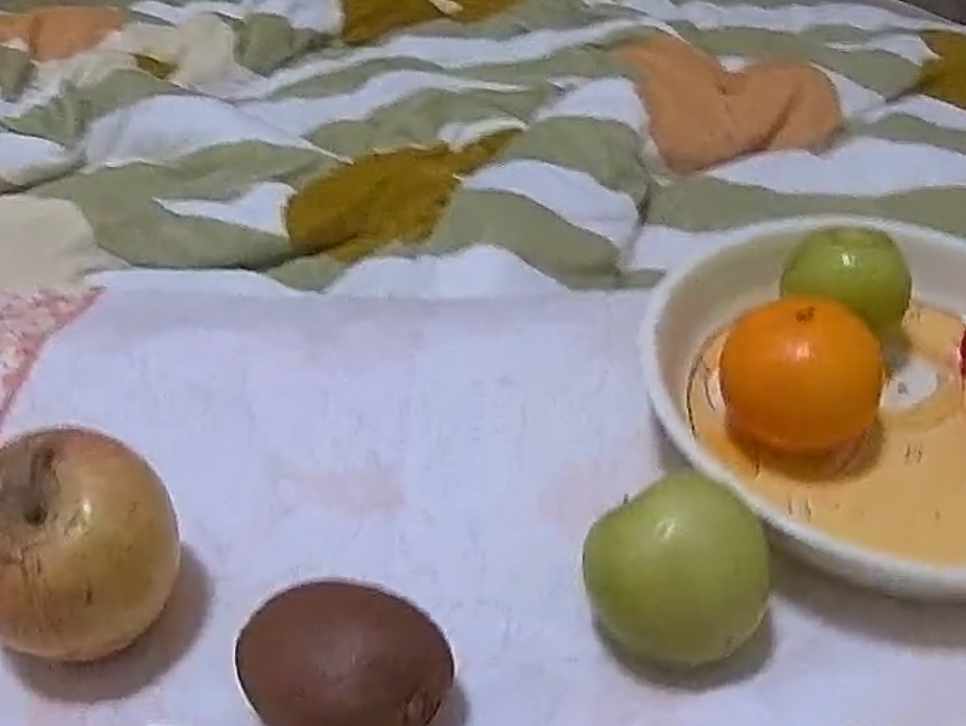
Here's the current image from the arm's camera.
The way the green apple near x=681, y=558 must go, vertically in the frame, to land at the kiwi is down.
direction to move the green apple to reach the kiwi, left or right: left
